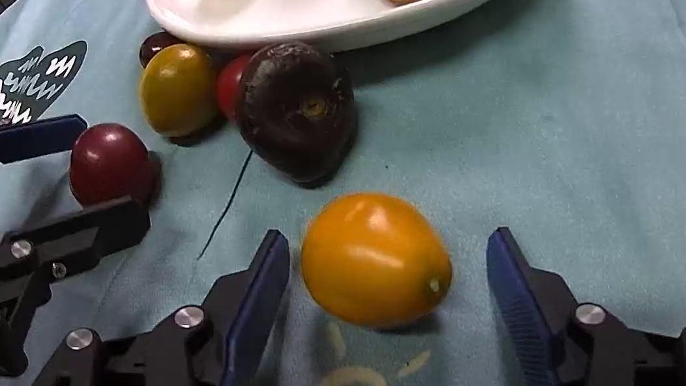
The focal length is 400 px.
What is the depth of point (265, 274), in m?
0.097
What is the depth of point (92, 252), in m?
0.093
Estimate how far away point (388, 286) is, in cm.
9.5
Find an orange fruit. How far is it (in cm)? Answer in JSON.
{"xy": [375, 269], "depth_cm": 9.6}
